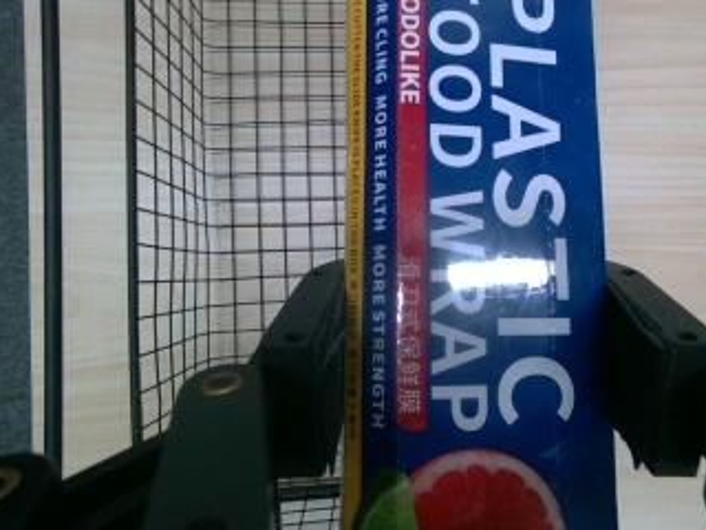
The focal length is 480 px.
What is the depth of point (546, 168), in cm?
9.0
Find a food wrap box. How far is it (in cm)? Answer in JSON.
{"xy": [479, 431], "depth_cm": 7.9}
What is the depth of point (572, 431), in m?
0.082
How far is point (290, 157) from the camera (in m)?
0.244
